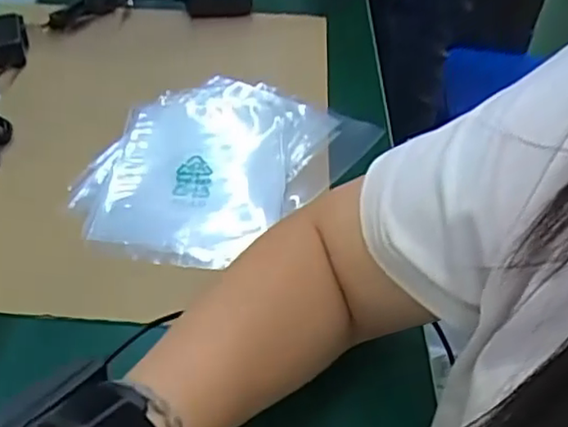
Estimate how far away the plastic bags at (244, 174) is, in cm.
55.9
